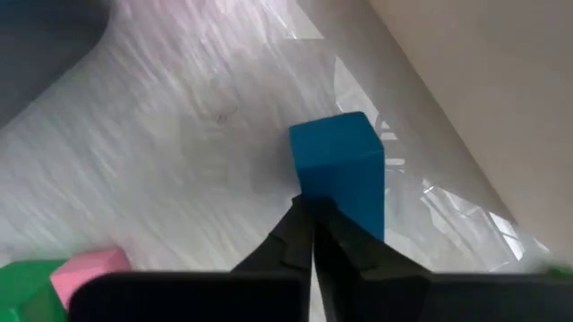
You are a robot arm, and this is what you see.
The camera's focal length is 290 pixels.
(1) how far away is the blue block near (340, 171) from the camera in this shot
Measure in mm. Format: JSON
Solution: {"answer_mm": 98}
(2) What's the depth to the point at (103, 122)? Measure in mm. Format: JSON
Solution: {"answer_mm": 117}
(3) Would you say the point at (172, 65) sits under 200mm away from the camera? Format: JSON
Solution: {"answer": true}
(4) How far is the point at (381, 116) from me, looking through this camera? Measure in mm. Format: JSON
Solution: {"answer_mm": 114}
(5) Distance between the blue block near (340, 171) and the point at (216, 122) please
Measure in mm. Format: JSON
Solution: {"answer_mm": 53}
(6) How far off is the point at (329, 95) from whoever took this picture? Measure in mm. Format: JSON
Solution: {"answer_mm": 112}
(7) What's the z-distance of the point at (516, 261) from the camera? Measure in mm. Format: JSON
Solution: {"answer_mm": 130}
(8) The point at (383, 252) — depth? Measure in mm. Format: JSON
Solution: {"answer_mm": 65}
